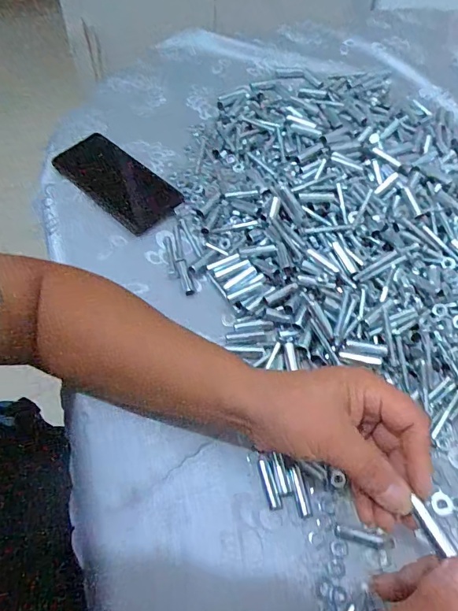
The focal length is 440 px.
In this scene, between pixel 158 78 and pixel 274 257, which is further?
pixel 158 78

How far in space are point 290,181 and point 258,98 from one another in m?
0.174

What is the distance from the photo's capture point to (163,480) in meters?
0.387

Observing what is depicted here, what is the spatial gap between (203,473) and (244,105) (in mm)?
467

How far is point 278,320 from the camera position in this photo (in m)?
0.440

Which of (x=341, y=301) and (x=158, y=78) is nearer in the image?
(x=341, y=301)

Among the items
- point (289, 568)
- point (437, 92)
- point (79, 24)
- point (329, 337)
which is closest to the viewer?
point (289, 568)

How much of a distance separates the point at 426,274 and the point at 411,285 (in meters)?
0.024

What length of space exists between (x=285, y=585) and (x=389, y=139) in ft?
1.658

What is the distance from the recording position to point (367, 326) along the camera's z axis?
0.424 meters

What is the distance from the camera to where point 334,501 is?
0.370 meters

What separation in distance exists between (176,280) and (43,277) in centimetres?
14.7

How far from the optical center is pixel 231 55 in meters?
0.664

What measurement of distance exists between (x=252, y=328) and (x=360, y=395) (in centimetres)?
17.1

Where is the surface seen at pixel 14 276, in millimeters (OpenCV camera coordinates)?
(-174, -23, 358)

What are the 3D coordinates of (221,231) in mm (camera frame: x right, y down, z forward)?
(-8, -83, 495)

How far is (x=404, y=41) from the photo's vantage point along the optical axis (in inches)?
28.23

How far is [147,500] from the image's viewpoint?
38.3cm

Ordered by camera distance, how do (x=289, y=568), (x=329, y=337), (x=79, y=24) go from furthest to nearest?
(x=79, y=24) → (x=329, y=337) → (x=289, y=568)

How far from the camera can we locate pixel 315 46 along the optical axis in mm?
706

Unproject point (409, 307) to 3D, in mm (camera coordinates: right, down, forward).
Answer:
(177, 2, 431)

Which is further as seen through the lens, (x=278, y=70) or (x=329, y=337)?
(x=278, y=70)

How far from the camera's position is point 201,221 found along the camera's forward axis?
0.508 m
